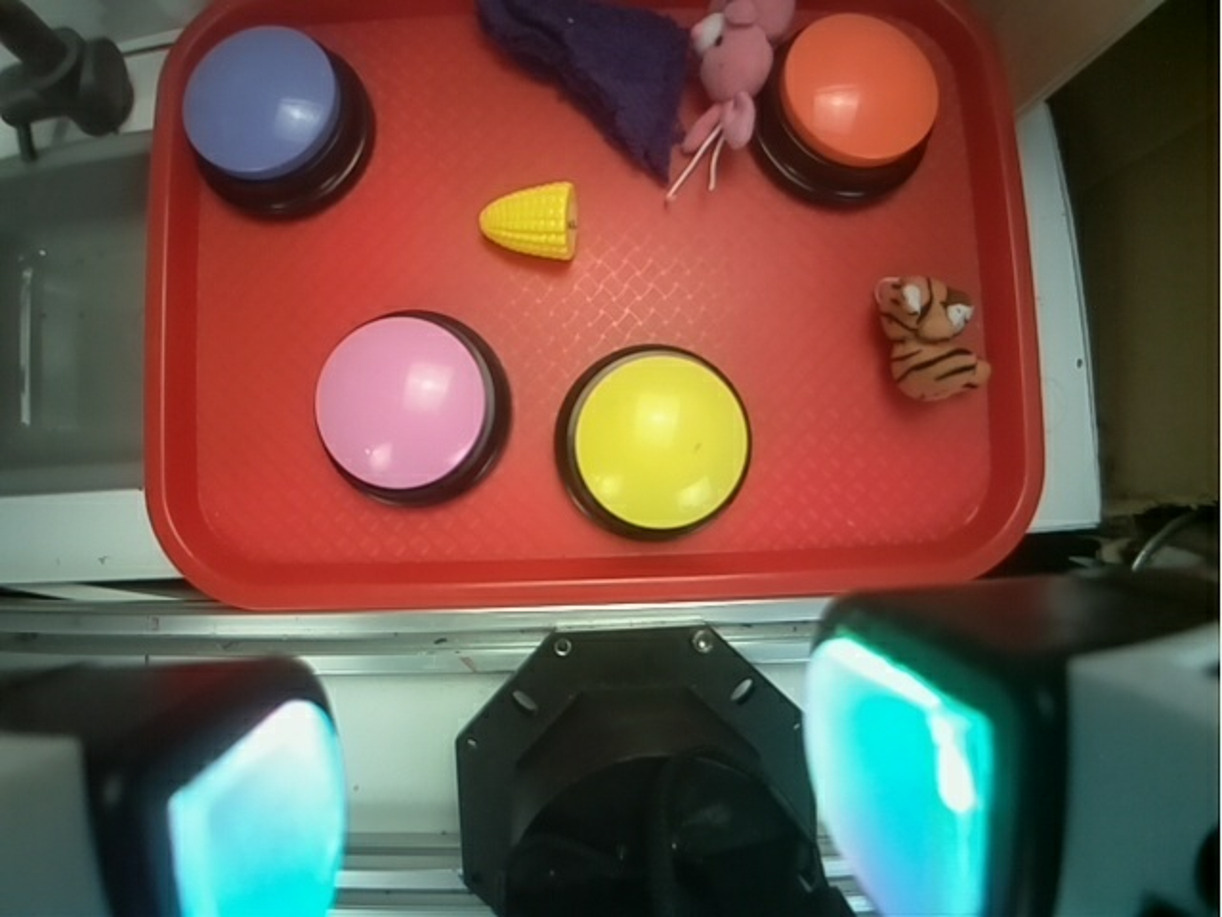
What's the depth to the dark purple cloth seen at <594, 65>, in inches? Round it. 11 inches.
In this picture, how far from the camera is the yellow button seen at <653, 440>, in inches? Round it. 10 inches.
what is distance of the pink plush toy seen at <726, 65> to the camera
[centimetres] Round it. 27 centimetres.
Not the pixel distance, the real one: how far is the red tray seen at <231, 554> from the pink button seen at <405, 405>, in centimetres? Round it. 11 centimetres.
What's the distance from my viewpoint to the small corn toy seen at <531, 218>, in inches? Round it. 10 inches.
